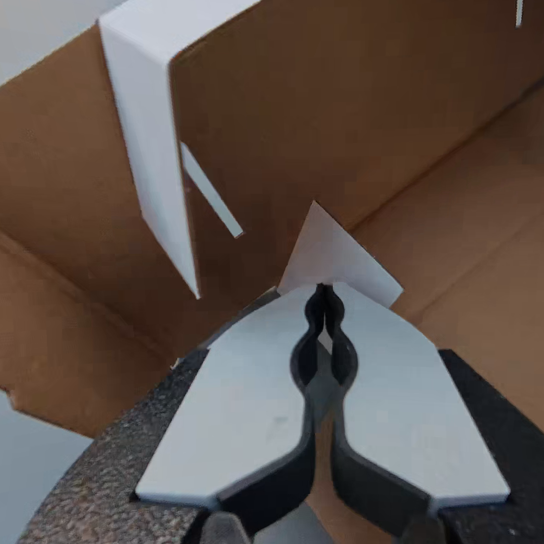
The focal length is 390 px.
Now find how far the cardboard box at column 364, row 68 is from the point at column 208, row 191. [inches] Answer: 2.7 inches
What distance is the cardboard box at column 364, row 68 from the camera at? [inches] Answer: 5.4 inches
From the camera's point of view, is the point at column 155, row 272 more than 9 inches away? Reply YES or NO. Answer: NO
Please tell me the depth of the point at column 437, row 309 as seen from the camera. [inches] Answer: 6.0 inches
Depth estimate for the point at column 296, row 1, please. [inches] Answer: 4.6 inches
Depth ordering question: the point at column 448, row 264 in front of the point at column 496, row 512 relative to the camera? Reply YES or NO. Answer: NO
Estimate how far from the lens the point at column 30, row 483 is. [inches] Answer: 6.5 inches
